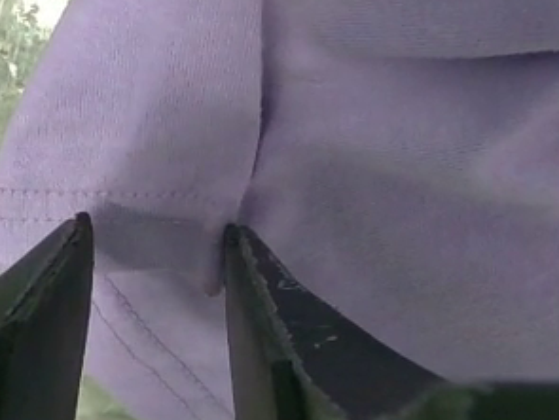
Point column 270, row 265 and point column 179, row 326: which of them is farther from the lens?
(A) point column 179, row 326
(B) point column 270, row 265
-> (A) point column 179, row 326
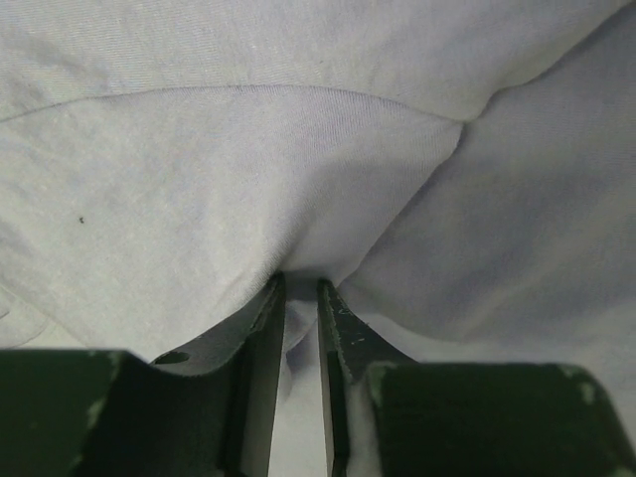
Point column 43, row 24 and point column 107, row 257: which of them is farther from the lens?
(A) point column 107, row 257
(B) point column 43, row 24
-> (A) point column 107, row 257
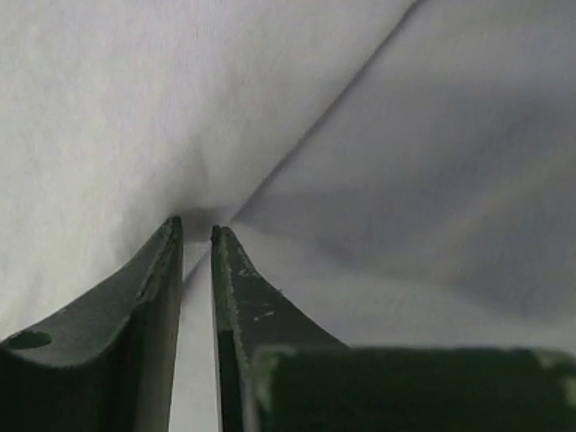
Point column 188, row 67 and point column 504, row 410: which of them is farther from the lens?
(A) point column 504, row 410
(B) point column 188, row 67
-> (B) point column 188, row 67
